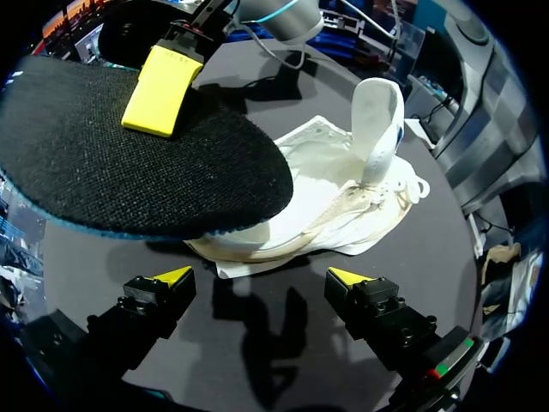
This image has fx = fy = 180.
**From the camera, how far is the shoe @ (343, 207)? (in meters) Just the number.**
0.114

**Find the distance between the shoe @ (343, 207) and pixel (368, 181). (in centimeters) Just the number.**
2.4

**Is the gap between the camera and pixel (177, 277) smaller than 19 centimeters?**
Yes

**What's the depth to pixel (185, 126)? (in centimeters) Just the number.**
6.8

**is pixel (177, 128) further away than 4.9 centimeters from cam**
Yes

